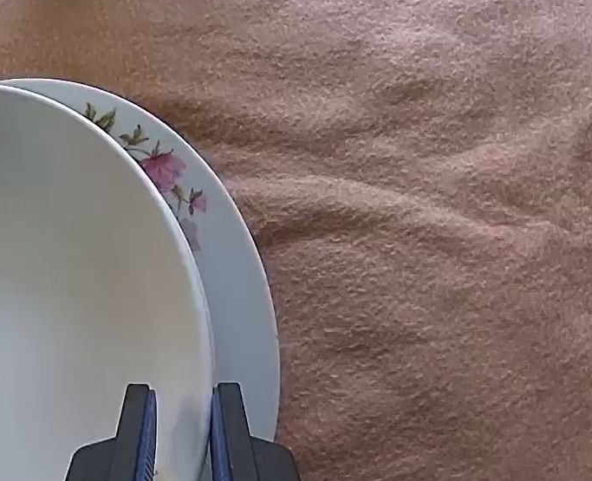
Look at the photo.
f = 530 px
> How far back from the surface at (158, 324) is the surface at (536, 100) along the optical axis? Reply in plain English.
The depth of the surface at (536, 100) exceeds that of the surface at (158, 324) by 58 mm.
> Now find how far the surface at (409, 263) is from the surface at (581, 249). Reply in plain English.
distance from the surface at (581, 249) to the surface at (409, 263) is roughly 67 mm
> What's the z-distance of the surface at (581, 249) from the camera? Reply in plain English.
The surface at (581, 249) lies at roughly 172 mm from the camera.
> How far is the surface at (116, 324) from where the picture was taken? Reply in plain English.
The image puts the surface at (116, 324) at a depth of 136 mm.
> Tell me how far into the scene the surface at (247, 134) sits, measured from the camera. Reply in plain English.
The surface at (247, 134) has a depth from the camera of 184 mm.
